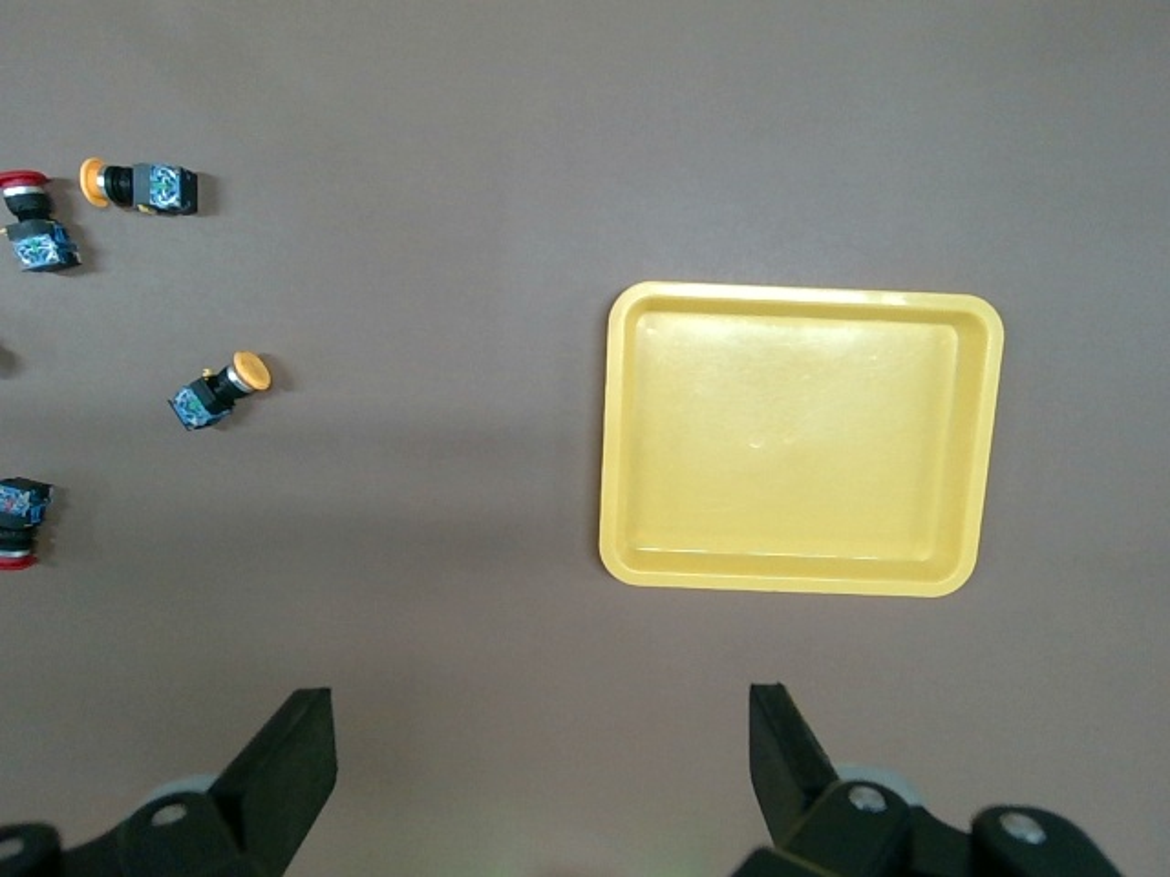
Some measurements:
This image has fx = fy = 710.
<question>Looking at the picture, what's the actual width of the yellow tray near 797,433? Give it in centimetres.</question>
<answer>33.0 cm.</answer>
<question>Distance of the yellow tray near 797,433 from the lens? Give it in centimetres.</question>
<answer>63.3 cm.</answer>
